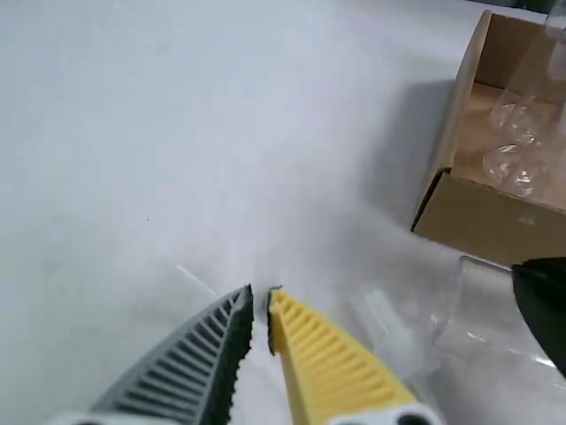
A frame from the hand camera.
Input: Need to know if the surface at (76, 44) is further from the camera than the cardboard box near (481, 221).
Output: Yes.
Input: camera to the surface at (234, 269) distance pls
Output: 21.8 cm.
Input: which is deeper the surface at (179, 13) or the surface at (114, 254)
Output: The surface at (179, 13).
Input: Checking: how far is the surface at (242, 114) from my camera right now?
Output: 28.7 cm.
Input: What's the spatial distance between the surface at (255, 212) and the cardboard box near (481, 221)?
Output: 12.5 cm.
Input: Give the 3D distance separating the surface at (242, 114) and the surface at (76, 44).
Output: 16.0 cm.
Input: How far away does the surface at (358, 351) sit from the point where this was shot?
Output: 9.9 cm.
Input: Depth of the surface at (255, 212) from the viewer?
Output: 24.0 cm.
